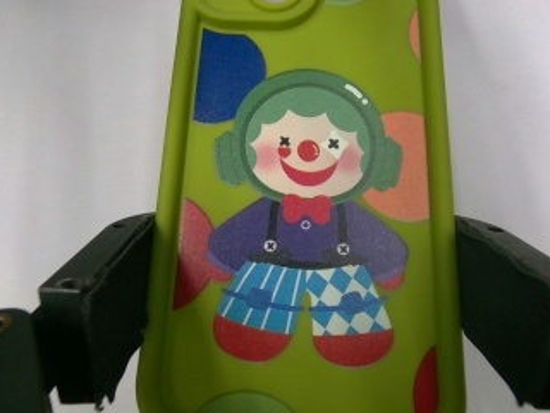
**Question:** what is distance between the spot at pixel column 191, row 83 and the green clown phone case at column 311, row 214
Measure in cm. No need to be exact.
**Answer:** 4 cm

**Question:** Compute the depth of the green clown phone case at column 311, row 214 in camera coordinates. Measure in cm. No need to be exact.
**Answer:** 9 cm

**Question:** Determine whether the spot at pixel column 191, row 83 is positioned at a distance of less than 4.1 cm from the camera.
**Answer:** no

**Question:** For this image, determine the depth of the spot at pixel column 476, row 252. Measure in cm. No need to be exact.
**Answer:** 8 cm

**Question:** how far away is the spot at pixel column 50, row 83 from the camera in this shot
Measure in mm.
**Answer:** 186 mm

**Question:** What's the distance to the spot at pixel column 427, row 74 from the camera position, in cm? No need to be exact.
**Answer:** 9 cm

